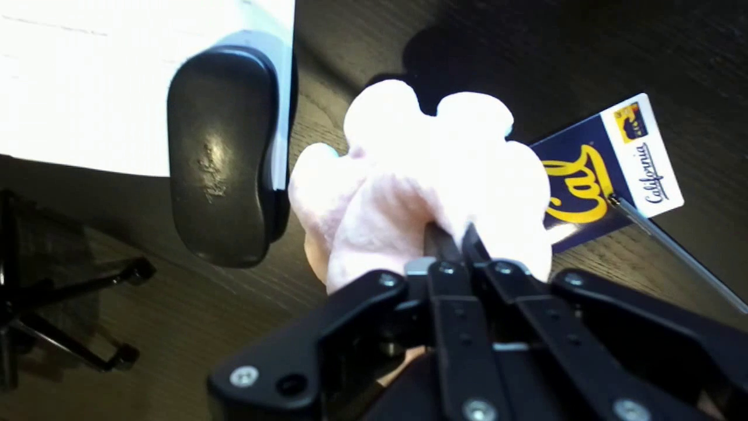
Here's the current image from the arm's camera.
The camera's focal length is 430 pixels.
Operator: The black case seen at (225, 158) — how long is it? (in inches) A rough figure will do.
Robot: 7
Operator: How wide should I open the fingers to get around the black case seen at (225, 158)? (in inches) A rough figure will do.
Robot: 3
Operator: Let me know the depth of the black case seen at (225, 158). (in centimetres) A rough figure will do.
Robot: 30
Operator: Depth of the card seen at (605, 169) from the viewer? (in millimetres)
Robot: 316
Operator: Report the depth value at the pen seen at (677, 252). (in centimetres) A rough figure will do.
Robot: 34
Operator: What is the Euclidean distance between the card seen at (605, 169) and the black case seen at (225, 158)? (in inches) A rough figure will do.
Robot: 11
